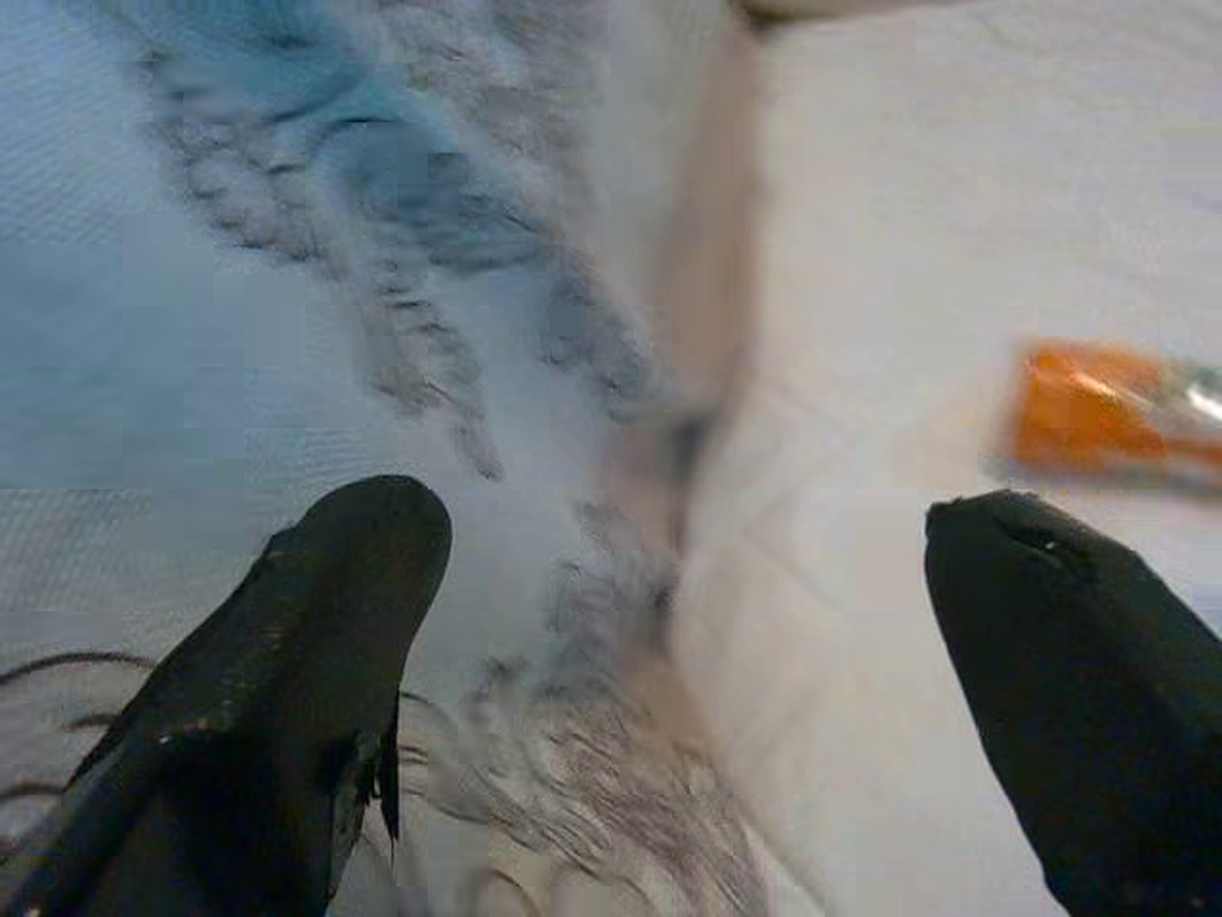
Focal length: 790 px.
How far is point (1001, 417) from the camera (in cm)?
40.8
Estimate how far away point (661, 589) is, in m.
0.391
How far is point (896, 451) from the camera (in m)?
0.412
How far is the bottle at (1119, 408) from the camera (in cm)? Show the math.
Physical size ≈ 6.1 cm
Edges: (1109, 483), (1127, 349)
Apparent size = √((1127 − 1109)² + (483 − 349)²) = 135 px
Distance = focal length × physical size ÷ apparent size = 790 × 6.1 ÷ 135 = 35.7 cm
